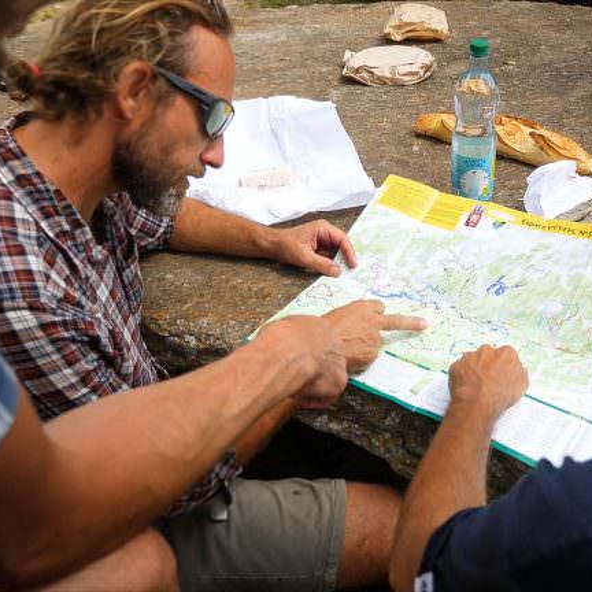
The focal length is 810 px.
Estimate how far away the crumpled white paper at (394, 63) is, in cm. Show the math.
Edge pixels: (341, 65), (436, 65)
Real span ≈ 37.6 cm
Span in the image = 436 − 341 = 95 px
Depth = focal length × real span / span in the image = 810 × 37.6 / 95 = 320.6 cm
